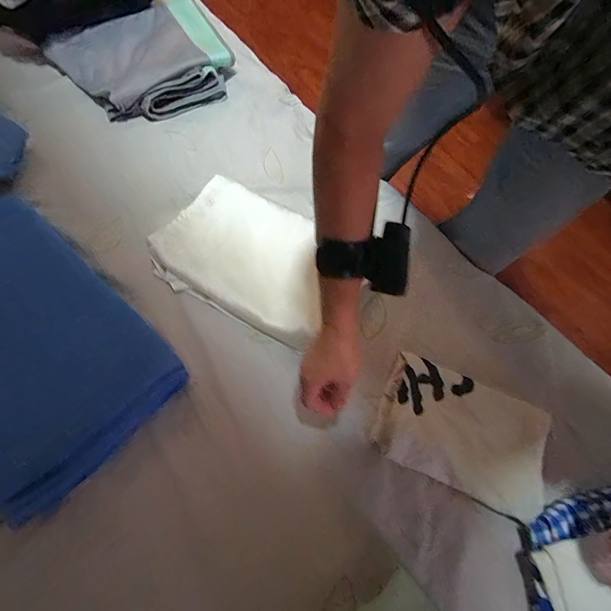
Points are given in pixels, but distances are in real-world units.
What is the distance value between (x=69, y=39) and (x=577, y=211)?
0.87m

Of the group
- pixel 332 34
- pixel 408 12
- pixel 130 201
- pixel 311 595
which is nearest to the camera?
pixel 408 12

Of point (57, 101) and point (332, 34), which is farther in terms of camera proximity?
point (332, 34)

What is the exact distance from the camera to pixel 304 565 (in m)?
0.40

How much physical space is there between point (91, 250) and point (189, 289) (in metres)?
0.17

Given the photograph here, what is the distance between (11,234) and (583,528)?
80.3 cm

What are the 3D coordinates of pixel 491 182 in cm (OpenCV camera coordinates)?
(29.4, -19.4, 52.9)

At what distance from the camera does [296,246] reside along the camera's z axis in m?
0.51

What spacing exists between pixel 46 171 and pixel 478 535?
796 millimetres

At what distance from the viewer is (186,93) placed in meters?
0.60

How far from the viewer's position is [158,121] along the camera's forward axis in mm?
599

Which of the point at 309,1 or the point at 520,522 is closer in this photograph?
the point at 520,522

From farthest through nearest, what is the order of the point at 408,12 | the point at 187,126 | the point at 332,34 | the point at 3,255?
the point at 332,34 → the point at 187,126 → the point at 3,255 → the point at 408,12

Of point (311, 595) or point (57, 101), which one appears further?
point (57, 101)

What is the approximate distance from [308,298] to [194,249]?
18.3cm

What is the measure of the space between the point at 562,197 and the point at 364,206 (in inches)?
13.87

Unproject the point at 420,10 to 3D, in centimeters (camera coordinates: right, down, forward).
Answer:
(6.0, -15.3, 17.4)

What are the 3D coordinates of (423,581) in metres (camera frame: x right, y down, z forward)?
(0.132, 0.307, 0.372)

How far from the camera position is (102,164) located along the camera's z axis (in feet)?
1.83

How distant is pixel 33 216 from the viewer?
0.49 meters

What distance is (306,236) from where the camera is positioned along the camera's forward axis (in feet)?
1.69

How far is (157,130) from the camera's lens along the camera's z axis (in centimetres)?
59.8

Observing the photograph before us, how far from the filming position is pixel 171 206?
545 millimetres
